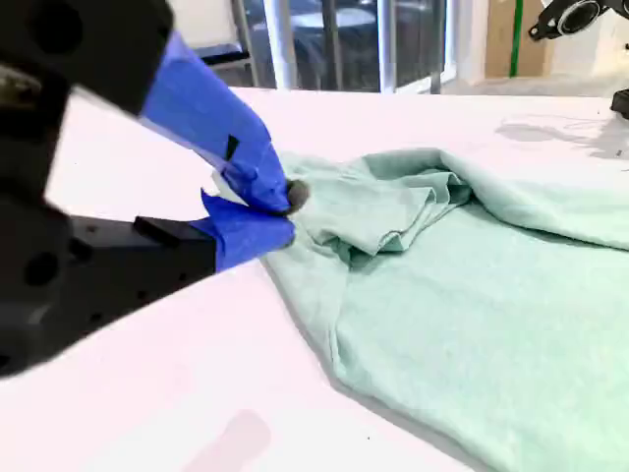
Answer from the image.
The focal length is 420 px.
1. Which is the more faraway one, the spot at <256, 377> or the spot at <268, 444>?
the spot at <256, 377>
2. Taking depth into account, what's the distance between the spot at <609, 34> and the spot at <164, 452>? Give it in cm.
approximately 286.6 centimetres
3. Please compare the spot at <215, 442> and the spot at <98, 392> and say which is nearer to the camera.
the spot at <215, 442>
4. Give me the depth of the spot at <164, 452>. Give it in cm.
approximately 12.2 centimetres
